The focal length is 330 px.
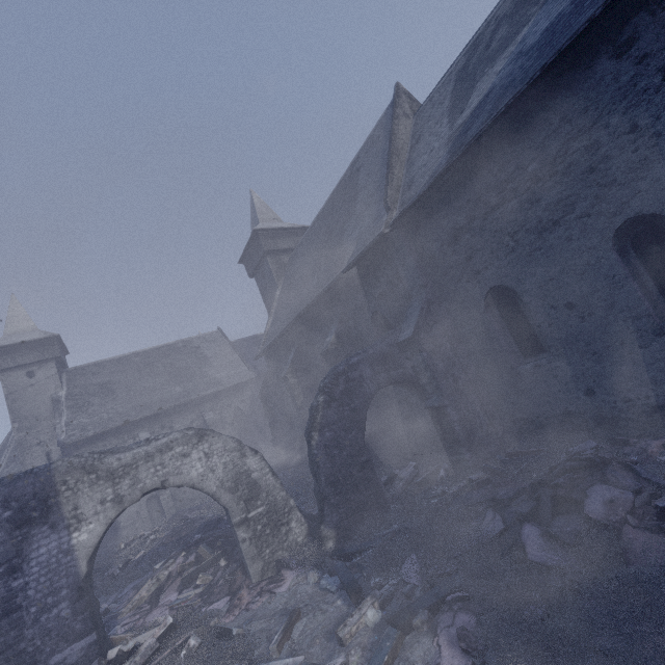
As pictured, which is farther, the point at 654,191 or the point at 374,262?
the point at 374,262

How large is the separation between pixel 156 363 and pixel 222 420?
7.79 m

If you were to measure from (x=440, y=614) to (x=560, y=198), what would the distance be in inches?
302

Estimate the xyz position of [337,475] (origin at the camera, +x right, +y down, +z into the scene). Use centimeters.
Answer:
(11, 346, 805)

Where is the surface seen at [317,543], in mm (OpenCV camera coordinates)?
(-355, 4981, 7832)

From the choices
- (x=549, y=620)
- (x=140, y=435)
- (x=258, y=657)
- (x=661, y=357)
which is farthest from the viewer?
(x=140, y=435)

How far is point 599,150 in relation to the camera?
242 inches

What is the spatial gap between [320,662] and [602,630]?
3712mm

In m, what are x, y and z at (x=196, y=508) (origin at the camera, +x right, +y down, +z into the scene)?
(-7.88, 10.24, 19.33)

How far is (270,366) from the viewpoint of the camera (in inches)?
804

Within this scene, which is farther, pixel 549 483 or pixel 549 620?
pixel 549 483

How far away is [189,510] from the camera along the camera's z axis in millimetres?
18688

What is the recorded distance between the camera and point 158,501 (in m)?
22.4

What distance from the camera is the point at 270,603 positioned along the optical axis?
6.77 m

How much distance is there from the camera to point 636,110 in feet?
18.5

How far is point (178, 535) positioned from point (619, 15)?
65.5ft

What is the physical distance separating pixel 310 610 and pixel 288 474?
12.4 metres

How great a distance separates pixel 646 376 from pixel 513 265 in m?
3.35

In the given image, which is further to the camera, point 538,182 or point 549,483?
point 538,182

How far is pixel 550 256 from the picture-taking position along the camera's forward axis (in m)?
7.22

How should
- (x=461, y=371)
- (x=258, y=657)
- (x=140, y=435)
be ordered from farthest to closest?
(x=140, y=435)
(x=461, y=371)
(x=258, y=657)

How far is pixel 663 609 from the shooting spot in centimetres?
317

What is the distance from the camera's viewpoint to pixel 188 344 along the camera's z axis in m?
30.4
